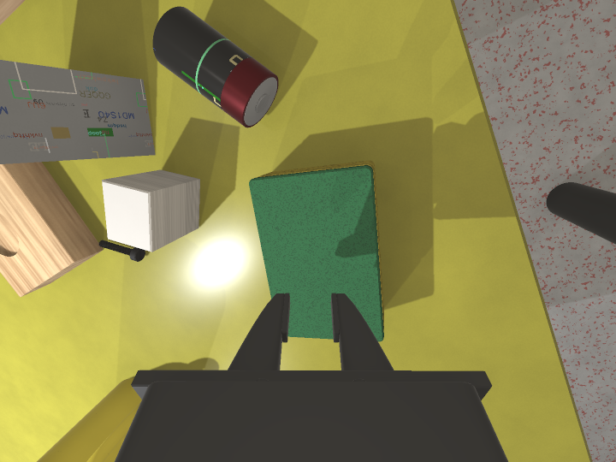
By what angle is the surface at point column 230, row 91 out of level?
Approx. 7 degrees.
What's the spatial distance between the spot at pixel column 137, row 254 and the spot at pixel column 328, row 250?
Approx. 0.17 m.
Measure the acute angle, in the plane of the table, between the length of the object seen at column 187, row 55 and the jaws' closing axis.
Approx. 35 degrees.
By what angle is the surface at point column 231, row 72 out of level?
Approx. 20 degrees.
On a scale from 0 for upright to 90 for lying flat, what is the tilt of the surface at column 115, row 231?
Approx. 90 degrees.
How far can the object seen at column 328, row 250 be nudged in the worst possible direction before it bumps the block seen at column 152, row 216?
Approx. 0.05 m.
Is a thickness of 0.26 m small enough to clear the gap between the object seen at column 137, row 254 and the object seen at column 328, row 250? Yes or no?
No.
